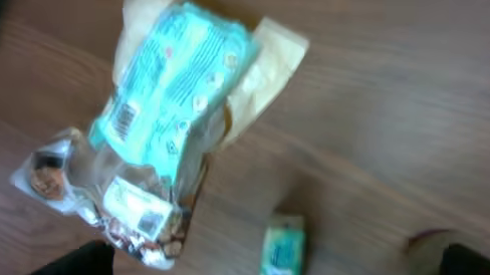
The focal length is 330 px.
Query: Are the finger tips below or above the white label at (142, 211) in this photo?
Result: below
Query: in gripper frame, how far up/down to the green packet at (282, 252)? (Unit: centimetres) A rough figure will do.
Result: down by 9
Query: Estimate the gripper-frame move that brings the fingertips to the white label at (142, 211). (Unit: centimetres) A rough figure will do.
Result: left by 11, down by 8, forward by 13
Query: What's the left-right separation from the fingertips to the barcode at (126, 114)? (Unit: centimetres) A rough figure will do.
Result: left by 11
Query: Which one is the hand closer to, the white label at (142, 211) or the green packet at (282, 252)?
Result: green packet
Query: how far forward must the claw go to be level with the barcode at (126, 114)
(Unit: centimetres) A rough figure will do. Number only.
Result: 14
